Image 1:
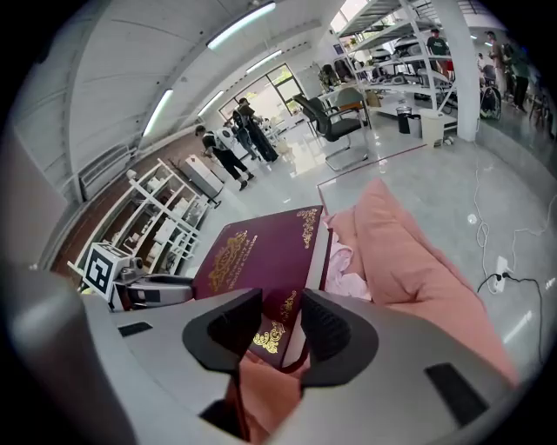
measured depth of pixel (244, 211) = 228 centimeters.
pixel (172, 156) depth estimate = 333 centimeters.
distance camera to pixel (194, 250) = 251 centimeters.
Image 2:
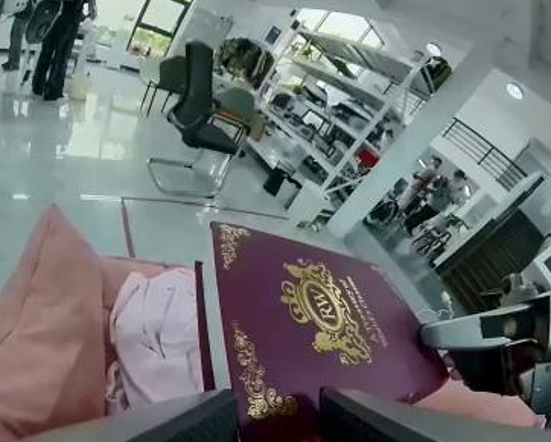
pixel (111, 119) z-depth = 225 centimeters.
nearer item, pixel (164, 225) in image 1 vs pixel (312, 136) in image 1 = Pixel (164, 225) in image 1.
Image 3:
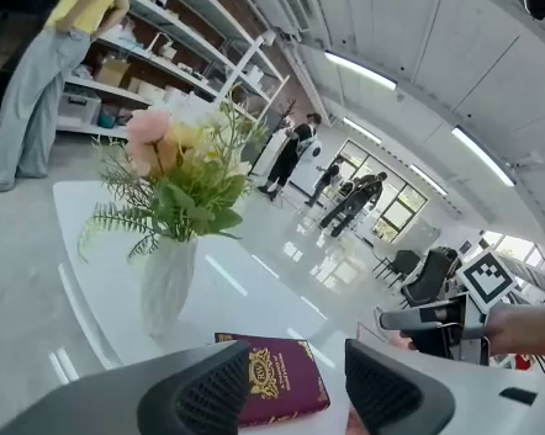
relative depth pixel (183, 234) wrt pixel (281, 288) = -38 centimeters.
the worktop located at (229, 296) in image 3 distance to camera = 46 centimeters.
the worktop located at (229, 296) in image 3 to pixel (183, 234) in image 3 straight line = 31 centimeters.
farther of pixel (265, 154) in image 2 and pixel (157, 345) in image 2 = Pixel (265, 154) in image 2.
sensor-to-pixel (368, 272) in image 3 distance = 303 centimeters.
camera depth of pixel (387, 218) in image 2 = 278 centimeters.
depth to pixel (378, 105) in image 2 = 229 centimeters.
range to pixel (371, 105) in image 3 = 375 centimeters.
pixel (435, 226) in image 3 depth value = 452 centimeters.
